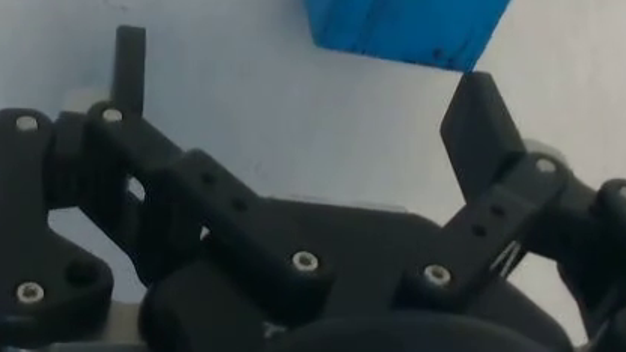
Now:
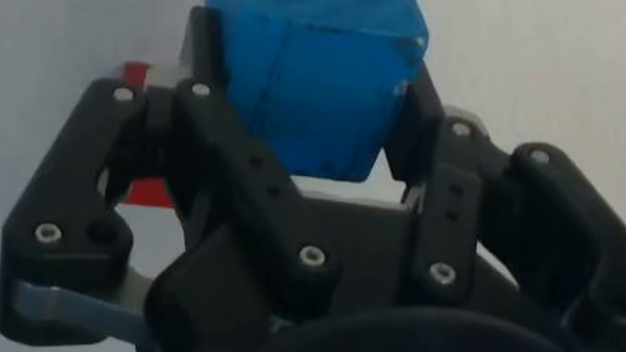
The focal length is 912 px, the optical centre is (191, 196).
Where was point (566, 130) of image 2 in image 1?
out of view
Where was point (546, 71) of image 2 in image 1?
out of view
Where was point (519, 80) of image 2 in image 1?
out of view
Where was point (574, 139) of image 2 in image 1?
out of view
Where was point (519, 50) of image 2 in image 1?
out of view
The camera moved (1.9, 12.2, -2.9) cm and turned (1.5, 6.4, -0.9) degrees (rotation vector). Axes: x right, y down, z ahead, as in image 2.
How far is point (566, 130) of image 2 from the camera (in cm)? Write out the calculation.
In image 1: out of view, so can't triangulate
Estimated depth ≈ 49.3 cm
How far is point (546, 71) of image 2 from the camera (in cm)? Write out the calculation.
In image 1: out of view, so can't triangulate
Estimated depth ≈ 46.7 cm
